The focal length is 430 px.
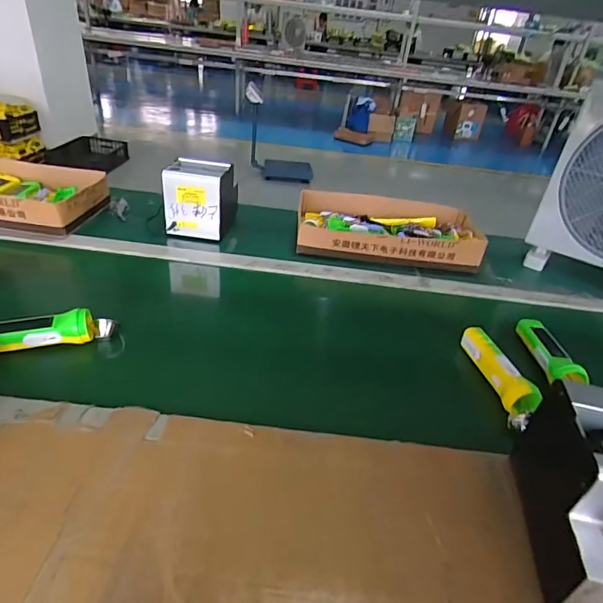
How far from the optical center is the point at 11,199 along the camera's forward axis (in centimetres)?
84.9

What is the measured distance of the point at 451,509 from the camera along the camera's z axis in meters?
0.480

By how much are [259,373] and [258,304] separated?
0.167m

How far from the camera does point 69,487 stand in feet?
1.503

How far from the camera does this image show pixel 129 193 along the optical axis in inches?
43.24

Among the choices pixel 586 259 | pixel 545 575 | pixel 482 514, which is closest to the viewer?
pixel 545 575

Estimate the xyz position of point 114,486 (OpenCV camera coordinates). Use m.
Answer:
(-0.203, 0.200, 0.465)

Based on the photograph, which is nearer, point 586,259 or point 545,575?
point 545,575

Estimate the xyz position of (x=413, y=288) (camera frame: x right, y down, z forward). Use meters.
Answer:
(0.228, -0.027, 0.873)

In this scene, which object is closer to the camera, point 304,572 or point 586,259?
point 304,572

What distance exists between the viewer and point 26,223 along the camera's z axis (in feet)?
2.862

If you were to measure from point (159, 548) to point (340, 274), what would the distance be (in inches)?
24.29

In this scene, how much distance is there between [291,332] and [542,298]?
1.820 feet

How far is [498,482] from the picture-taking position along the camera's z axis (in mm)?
511

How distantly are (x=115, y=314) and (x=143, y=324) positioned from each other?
0.215 ft

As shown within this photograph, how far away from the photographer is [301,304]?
102.8 centimetres

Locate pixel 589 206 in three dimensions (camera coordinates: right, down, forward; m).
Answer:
(0.612, -0.201, 0.911)

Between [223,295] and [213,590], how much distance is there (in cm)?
72.6

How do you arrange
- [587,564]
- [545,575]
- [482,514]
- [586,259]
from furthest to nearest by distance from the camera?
[586,259], [482,514], [545,575], [587,564]

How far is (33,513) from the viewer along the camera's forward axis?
17.05 inches

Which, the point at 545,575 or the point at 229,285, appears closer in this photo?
the point at 545,575

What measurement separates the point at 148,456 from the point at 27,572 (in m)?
0.145

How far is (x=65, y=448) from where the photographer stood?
0.492 metres
